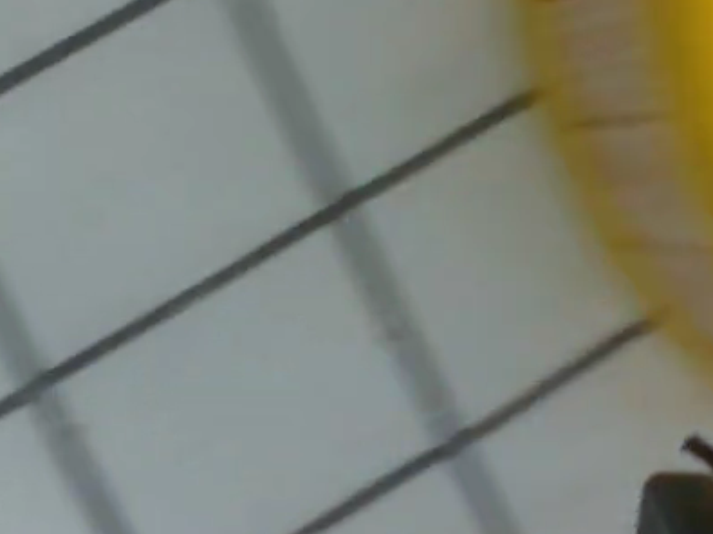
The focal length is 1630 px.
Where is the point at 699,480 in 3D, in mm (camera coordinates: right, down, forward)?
(23, 15, 113)

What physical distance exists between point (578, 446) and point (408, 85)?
0.192ft

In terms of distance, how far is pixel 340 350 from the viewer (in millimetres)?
233

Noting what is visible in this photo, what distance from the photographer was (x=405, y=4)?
0.747ft

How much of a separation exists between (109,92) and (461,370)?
6.4 cm

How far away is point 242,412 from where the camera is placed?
231 mm

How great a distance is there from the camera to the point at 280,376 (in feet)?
0.760

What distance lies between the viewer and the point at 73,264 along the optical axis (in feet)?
0.737

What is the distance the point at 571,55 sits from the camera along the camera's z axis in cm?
21.0

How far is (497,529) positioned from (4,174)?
0.286 feet

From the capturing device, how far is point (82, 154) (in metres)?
0.223

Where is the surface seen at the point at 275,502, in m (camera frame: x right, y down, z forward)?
(-0.012, 0.034, 0.234)

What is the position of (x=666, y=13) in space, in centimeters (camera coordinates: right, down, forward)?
(3.3, -2.7, 17.2)

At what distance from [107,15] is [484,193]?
0.194 feet

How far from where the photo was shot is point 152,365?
0.228m

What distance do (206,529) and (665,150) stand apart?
0.291 feet

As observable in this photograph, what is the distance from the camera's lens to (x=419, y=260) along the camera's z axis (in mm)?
233

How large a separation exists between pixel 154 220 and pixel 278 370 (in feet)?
0.091
